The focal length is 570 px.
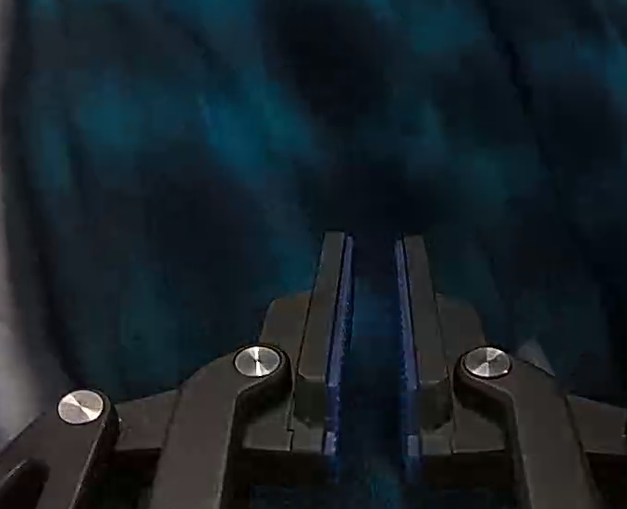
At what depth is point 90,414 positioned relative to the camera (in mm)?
75

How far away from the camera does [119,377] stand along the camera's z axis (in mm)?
149

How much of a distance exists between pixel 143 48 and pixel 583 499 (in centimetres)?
17.1

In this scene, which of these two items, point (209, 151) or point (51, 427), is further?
point (209, 151)

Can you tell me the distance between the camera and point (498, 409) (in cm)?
7.9

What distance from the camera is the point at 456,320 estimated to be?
98 millimetres

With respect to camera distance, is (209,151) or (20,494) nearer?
(20,494)

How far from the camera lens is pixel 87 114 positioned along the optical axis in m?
0.161

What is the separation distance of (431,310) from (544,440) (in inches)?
1.36

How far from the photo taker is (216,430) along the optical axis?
0.239 ft

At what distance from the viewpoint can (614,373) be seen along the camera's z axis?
210 mm

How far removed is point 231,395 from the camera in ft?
0.259

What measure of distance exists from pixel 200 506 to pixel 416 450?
0.104ft

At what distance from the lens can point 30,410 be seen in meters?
0.135

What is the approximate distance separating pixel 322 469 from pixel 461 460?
0.064ft

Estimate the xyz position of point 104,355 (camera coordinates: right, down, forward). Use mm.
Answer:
(-57, 30, 149)

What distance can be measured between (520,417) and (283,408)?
1.33 inches

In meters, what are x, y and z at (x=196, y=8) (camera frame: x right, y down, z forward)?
(-0.042, -0.083, 0.179)

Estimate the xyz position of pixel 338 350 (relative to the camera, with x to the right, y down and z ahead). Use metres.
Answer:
(0.004, 0.016, 0.090)
